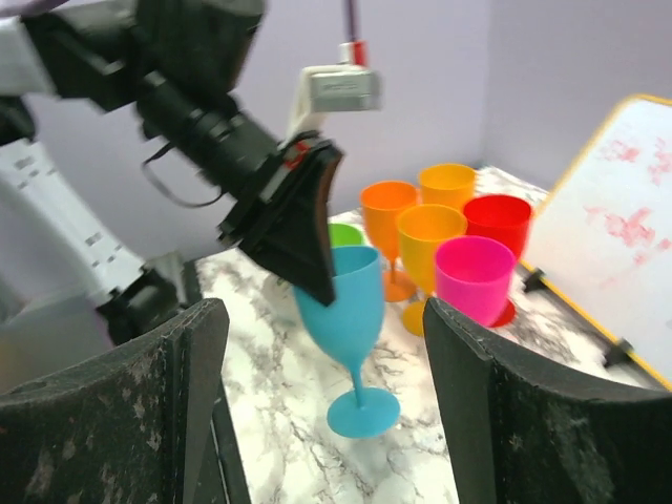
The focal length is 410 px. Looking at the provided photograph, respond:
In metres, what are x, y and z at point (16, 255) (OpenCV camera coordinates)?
(-0.564, 0.001, 0.709)

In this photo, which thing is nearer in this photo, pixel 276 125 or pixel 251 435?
pixel 251 435

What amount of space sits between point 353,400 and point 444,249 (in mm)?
192

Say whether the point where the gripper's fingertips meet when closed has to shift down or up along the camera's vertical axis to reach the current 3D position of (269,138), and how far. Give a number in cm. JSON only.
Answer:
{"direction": "up", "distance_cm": 10.5}

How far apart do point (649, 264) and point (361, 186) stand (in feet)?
1.856

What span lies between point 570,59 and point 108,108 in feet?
2.468

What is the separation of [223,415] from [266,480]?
109mm

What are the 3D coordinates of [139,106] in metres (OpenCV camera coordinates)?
(-0.141, -0.105, 0.287)

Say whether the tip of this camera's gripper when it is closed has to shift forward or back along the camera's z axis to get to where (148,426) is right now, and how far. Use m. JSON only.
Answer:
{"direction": "back", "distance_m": 0.060}

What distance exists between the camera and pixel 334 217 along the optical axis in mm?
869

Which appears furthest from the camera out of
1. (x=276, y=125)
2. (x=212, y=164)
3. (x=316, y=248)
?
(x=276, y=125)

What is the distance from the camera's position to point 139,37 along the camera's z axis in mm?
266

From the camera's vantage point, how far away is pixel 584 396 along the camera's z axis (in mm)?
60

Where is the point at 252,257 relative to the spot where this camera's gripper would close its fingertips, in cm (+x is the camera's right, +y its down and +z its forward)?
(-6.0, -1.7, 16.6)

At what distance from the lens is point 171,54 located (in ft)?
0.831

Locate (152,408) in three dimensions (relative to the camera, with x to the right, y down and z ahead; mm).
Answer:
(-41, 34, 90)

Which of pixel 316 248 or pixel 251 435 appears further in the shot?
pixel 251 435

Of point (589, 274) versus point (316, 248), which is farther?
point (589, 274)

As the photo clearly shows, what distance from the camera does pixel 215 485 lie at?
0.441m

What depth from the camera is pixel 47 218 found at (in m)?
0.450

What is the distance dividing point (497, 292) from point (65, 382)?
0.398 m

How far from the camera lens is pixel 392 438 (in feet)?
1.505

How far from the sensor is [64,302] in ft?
2.412

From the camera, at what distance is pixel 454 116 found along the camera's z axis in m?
0.935

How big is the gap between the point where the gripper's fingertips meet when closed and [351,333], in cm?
20.8

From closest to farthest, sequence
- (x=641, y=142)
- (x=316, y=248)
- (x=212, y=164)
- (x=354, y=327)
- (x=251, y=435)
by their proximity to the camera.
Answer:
(x=212, y=164) → (x=316, y=248) → (x=354, y=327) → (x=251, y=435) → (x=641, y=142)

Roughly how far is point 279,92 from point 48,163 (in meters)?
0.412
